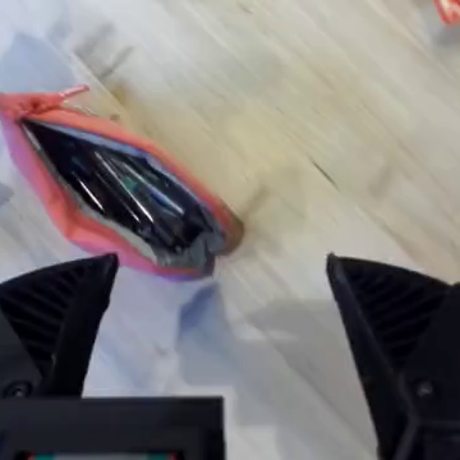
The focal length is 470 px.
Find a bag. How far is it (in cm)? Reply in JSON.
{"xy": [130, 206], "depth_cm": 39.4}
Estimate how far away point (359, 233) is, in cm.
40.1
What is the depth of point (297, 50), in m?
0.430
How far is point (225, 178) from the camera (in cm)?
42.1
